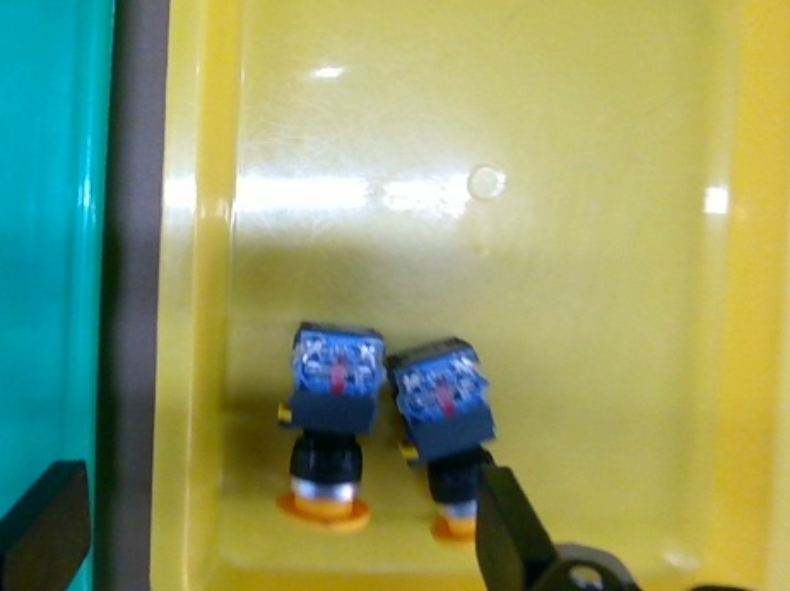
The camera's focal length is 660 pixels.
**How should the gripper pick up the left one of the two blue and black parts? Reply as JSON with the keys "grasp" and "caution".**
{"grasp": "close the fingers on opposite sides of the dark body", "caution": "avoid bumping the similar part lying beside it"}

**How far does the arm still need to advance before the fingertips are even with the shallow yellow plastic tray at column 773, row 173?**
11.8 cm.

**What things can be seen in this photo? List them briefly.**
Two switch-like parts, a yellow tray, part of a green tray, gripper fingers

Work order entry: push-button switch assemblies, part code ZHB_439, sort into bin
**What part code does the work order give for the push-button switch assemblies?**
ZHB_439

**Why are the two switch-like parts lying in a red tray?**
The tray they are lying in is yellow, not red.

